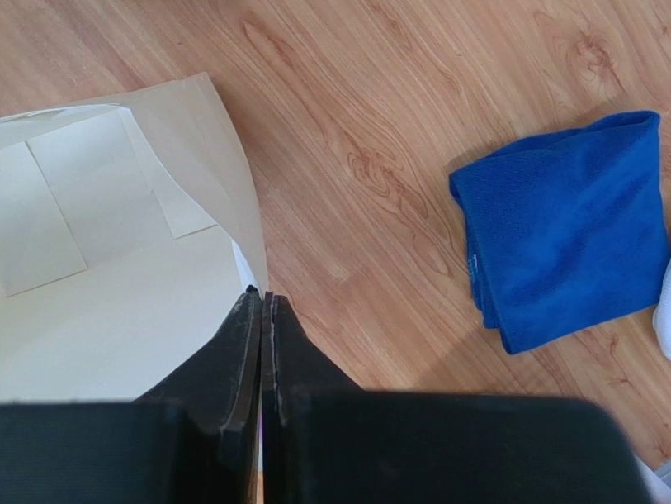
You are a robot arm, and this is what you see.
> does point (643, 230) exceed 72cm in distance from the camera
Reply YES or NO.
NO
> Tell me how far into the scene point (260, 386) sits, measured from the camera.
Maybe 9cm.
> what depth is point (593, 318) at
Roughly 47cm from the viewpoint.
> what's the real distance point (560, 358) to point (628, 107)
roughly 22cm
> Checking: how far is point (560, 358) from my camera right now?
That's 50cm.
> Does point (418, 37) fall at a range of less than 98cm from the camera? Reply YES or NO.
YES
> If I'm looking through this camera, how far away is point (628, 107)?
46cm from the camera.
> What's the camera depth reading for point (621, 313)?
Looks like 47cm.
